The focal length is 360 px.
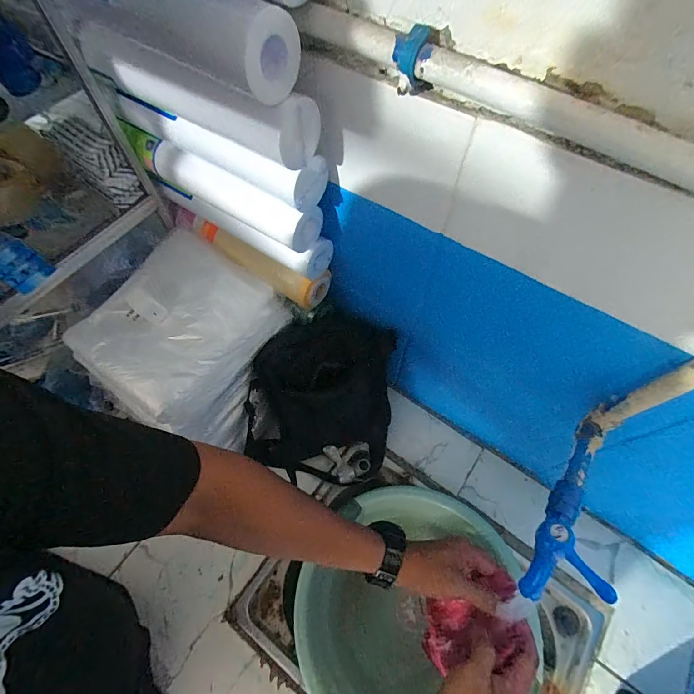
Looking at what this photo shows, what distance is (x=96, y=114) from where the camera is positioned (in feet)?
1.60

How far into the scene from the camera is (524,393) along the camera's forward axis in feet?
1.89

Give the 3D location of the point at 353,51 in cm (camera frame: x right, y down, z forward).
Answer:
(0.5, -23.4, 28.9)

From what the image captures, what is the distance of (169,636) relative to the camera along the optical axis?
54.2 centimetres

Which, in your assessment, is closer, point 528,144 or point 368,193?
point 528,144

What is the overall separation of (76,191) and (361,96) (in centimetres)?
45.5

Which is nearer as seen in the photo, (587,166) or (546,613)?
(587,166)

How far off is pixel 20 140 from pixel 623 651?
1129mm

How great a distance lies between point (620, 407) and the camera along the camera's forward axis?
0.37 meters

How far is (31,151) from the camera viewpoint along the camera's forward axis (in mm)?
502

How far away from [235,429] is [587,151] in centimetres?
57.0

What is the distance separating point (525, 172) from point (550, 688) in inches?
27.94

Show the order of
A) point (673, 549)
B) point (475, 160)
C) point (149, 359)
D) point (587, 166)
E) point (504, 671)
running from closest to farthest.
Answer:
point (587, 166) < point (475, 160) < point (504, 671) < point (149, 359) < point (673, 549)

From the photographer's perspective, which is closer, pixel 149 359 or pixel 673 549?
pixel 149 359

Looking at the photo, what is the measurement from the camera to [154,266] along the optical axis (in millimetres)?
546

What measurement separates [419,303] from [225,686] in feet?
2.04

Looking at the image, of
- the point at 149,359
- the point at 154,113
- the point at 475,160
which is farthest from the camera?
the point at 149,359

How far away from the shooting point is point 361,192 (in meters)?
0.40

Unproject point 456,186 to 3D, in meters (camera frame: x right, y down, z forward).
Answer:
(0.100, -0.146, 0.332)

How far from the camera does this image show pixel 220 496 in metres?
0.35

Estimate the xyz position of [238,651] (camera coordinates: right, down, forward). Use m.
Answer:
(-0.162, 0.456, 0.543)

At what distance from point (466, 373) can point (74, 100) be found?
2.249ft

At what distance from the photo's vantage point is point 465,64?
251 millimetres
